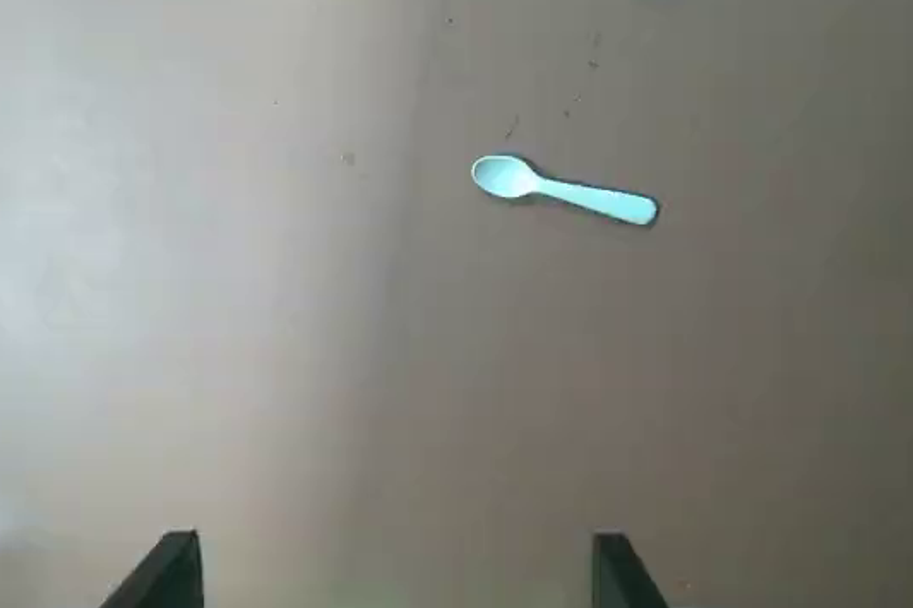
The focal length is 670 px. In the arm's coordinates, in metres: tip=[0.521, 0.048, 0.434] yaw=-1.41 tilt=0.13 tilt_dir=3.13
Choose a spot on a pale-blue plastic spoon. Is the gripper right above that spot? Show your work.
Pale-blue plastic spoon: pixel (562, 194)
Going straight down, the gripper lands at: (440, 254)
Error right in the image ≈ 0.102 m
Error up in the image ≈ 0.050 m
Image right, in the arm's axes = (cos(yaw), sin(yaw)) = (cos(-1.41), sin(-1.41)) = (0.160, -0.987)
Image up, in the arm's axes = (-sin(yaw), cos(yaw)) = (0.987, 0.160)
Move = error right · image right + error up · image up = 0.102 · (0.160, -0.987) + 0.050 · (0.987, 0.160) = (0.066, -0.093) m
New position = tip + move = (0.521, 0.048) + (0.066, -0.093) = (0.587, -0.045) m
Length of the move = √(0.066² + (-0.093)²) = 0.114 m
Lined up (within 0.02 m)? 0.114 ≥ 0.02, so no
